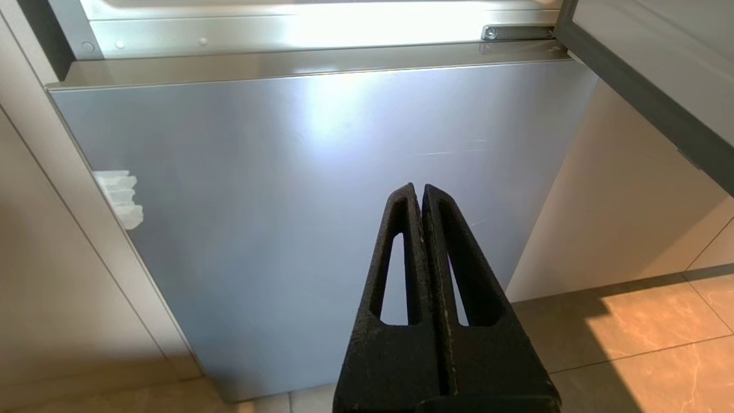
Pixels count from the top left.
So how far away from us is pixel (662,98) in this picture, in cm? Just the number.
35.8
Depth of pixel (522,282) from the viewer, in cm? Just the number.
97.0
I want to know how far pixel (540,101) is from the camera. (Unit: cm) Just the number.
53.6
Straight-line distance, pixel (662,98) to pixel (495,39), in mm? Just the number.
235
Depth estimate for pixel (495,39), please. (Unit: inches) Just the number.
21.1
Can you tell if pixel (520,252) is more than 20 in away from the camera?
yes
